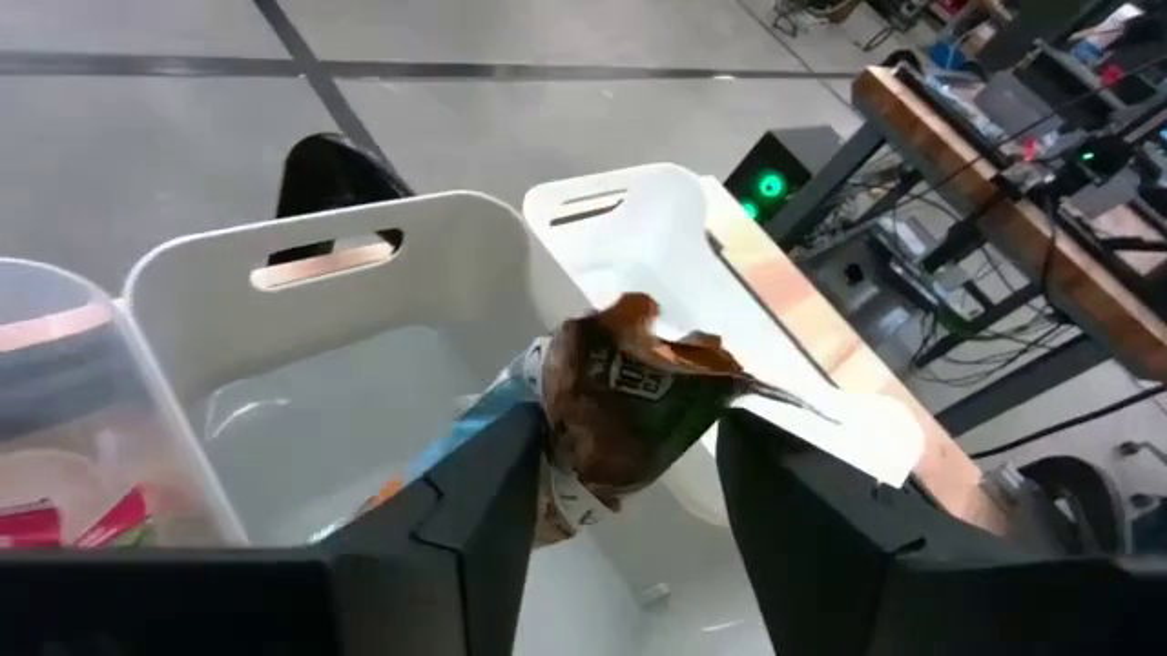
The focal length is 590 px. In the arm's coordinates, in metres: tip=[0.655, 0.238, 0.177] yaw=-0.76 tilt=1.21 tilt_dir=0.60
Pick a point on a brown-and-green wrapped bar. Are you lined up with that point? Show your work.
Brown-and-green wrapped bar: pixel (628, 401)
Going straight down, the gripper lands at: (642, 436)
Offset right in the image ≈ -0.012 m
Offset up in the image ≈ -0.006 m (measured in the arm's xy plane; from this camera angle, the point appears above the landing spot)
Image right, in the arm's axes = (cos(yaw), sin(yaw)) = (cos(-0.76), sin(-0.76)) = (0.725, -0.689)
Image up, in the arm's axes = (-sin(yaw), cos(yaw)) = (0.689, 0.725)
Move = offset right × image right + offset up × image up = -0.012 × (0.725, -0.689) + (-0.006) × (0.689, 0.725) = (-0.013, 0.004) m
New position = tip + move = (0.655, 0.238) + (-0.013, 0.004) = (0.642, 0.242) m
Distance to move = √((-0.013)² + 0.004²) = 0.014 m
Lined up (within 0.02 m)? 0.014 < 0.02, so yes
